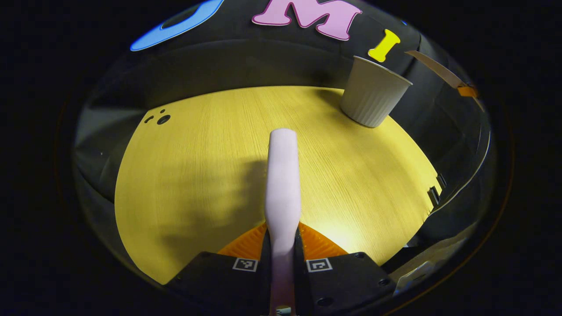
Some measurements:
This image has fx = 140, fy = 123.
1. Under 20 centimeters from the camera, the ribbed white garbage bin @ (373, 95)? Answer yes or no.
no
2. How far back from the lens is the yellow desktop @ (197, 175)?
In camera coordinates, the yellow desktop @ (197, 175) has a depth of 23.6 centimeters.
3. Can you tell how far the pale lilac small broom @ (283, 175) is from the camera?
From where the picture was taken, the pale lilac small broom @ (283, 175) is about 12.7 centimeters away.
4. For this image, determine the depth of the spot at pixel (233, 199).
Measured from the camera, the spot at pixel (233, 199) is 22.1 centimeters away.
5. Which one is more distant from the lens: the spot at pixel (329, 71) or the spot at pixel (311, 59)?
Comparing the spot at pixel (329, 71) with the spot at pixel (311, 59), the object at greater depth is the spot at pixel (329, 71).
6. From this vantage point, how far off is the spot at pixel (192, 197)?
The distance between the lens and the spot at pixel (192, 197) is 21.0 centimeters.
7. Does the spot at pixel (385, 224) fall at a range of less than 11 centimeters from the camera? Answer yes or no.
no
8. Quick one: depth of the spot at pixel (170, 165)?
From where the picture was taken, the spot at pixel (170, 165) is about 23.7 centimeters away.
